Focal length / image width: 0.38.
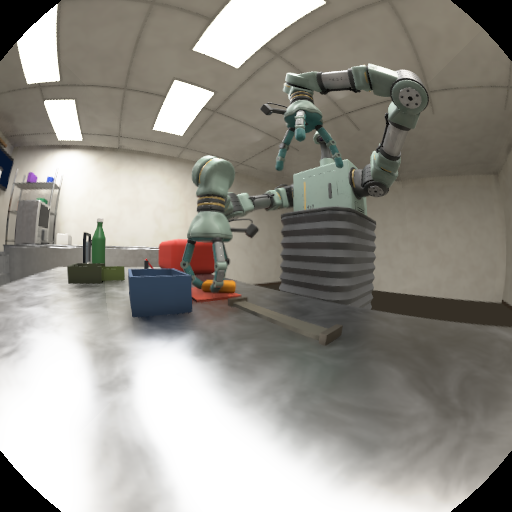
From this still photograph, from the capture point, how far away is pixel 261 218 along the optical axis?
5324 mm

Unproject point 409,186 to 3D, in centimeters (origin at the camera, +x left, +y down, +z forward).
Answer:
(-408.4, -184.9, 378.2)

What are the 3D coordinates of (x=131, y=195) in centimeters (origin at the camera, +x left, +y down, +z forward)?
(250.0, -121.5, 320.3)

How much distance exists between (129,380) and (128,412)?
0.109 ft

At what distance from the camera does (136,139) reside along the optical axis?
2713 millimetres

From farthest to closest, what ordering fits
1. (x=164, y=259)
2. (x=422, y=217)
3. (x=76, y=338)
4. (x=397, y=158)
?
(x=422, y=217) → (x=164, y=259) → (x=397, y=158) → (x=76, y=338)

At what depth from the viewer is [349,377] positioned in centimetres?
11.4

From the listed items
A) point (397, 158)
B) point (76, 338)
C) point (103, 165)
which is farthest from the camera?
point (103, 165)

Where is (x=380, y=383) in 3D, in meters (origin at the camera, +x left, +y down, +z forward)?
(-0.090, 0.092, 0.098)

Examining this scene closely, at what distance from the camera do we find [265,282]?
5498mm

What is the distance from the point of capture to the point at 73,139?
199.8 cm

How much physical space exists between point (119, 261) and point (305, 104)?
2.703 meters

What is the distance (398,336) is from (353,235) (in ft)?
1.510

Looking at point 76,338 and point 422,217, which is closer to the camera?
point 76,338

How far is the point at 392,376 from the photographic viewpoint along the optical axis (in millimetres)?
102

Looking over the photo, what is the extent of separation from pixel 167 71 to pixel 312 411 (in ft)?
9.167

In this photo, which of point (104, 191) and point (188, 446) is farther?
point (104, 191)

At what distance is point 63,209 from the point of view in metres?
2.297

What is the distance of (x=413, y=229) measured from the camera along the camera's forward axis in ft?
12.467

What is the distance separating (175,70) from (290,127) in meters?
2.326

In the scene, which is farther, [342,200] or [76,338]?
[342,200]

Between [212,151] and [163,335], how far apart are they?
419.4 cm

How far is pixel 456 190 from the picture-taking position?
271.4cm
